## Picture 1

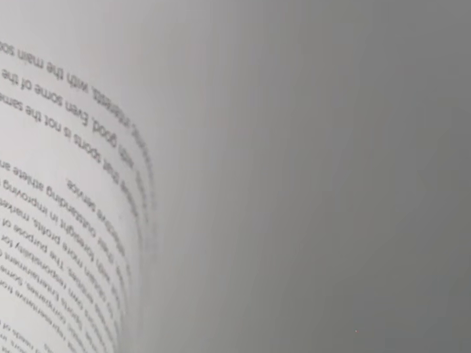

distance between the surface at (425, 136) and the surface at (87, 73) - 7 centimetres
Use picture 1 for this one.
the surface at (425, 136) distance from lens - 9 centimetres
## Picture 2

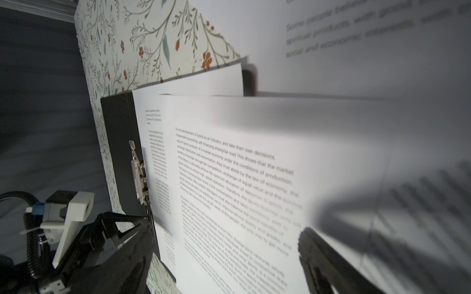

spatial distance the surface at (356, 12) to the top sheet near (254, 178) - 10 centimetres
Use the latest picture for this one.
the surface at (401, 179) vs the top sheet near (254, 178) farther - The top sheet near (254, 178)
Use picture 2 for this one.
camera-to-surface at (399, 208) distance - 7 centimetres
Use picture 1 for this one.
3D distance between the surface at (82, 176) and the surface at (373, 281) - 7 centimetres
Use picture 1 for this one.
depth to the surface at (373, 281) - 11 centimetres
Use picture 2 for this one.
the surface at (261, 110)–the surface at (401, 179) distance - 8 centimetres
